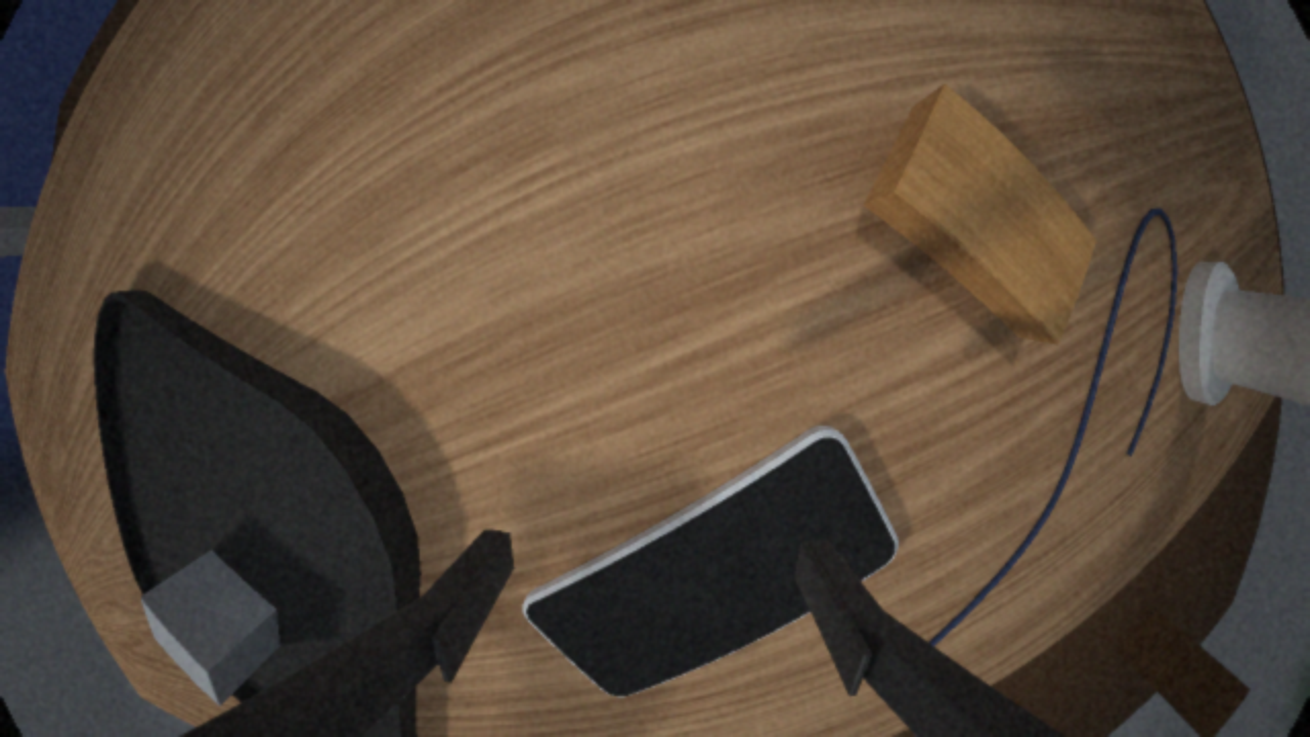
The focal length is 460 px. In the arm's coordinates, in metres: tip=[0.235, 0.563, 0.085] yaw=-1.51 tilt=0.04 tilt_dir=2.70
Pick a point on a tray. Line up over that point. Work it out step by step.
Tray: at (250, 486)
Spot straight below the gripper: (661, 455)
Gap right in the image ≈ -0.213 m
Gap up in the image ≈ -0.039 m
Image right, in the arm's axes = (cos(yaw), sin(yaw)) = (cos(-1.51), sin(-1.51)) = (0.061, -0.998)
Image up, in the arm's axes = (-sin(yaw), cos(yaw)) = (0.998, 0.061)
Move = gap right · image right + gap up · image up = -0.213 · (0.061, -0.998) + (-0.039) · (0.998, 0.061) = (-0.052, 0.210) m
Goal = tip + move = (0.235, 0.563) + (-0.052, 0.210) = (0.183, 0.773) m
Distance to move = √((-0.052)² + 0.210²) = 0.216 m
Lined up before the move (within 0.02 m)? 0.216 ≥ 0.02, so no
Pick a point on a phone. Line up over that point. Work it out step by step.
Phone: at (715, 570)
Spot straight below the gripper: (661, 455)
Gap right in the image ≈ 0.022 m
Gap up in the image ≈ -0.041 m
Image right, in the arm's axes = (cos(yaw), sin(yaw)) = (cos(-1.51), sin(-1.51)) = (0.061, -0.998)
Image up, in the arm's axes = (-sin(yaw), cos(yaw)) = (0.998, 0.061)
Move = gap right · image right + gap up · image up = 0.022 · (0.061, -0.998) + (-0.041) · (0.998, 0.061) = (-0.040, -0.024) m
Goal = tip + move = (0.235, 0.563) + (-0.040, -0.024) = (0.195, 0.539) m
Distance to move = √((-0.040)² + (-0.024)²) = 0.047 m
Lined up before the move (within 0.02 m)? 0.047 ≥ 0.02, so no
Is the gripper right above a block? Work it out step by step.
Block: at (985, 215)
Spot straight below the gripper: (661, 455)
Gap right in the image ≈ 0.102 m
Gap up in the image ≈ 0.088 m
Image right, in the arm's axes = (cos(yaw), sin(yaw)) = (cos(-1.51), sin(-1.51)) = (0.061, -0.998)
Image up, in the arm's axes = (-sin(yaw), cos(yaw)) = (0.998, 0.061)
Move = gap right · image right + gap up · image up = 0.102 · (0.061, -0.998) + 0.088 · (0.998, 0.061) = (0.094, -0.096) m
Goal = tip + move = (0.235, 0.563) + (0.094, -0.096) = (0.329, 0.467) m
Distance to move = √(0.094² + (-0.096)²) = 0.134 m
Lined up (within 0.02 m)? 0.134 ≥ 0.02, so no
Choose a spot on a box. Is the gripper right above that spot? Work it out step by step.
Box: at (226, 619)
Spot straight below the gripper: (661, 455)
Gap right in the image ≈ -0.244 m
Gap up in the image ≈ -0.117 m
Image right, in the arm's axes = (cos(yaw), sin(yaw)) = (cos(-1.51), sin(-1.51)) = (0.061, -0.998)
Image up, in the arm's axes = (-sin(yaw), cos(yaw)) = (0.998, 0.061)
Move = gap right · image right + gap up · image up = -0.244 · (0.061, -0.998) + (-0.117) · (0.998, 0.061) = (-0.132, 0.236) m
Goal = tip + move = (0.235, 0.563) + (-0.132, 0.236) = (0.103, 0.799) m
Distance to move = √((-0.132)² + 0.236²) = 0.270 m
Lined up (within 0.02 m)? 0.270 ≥ 0.02, so no
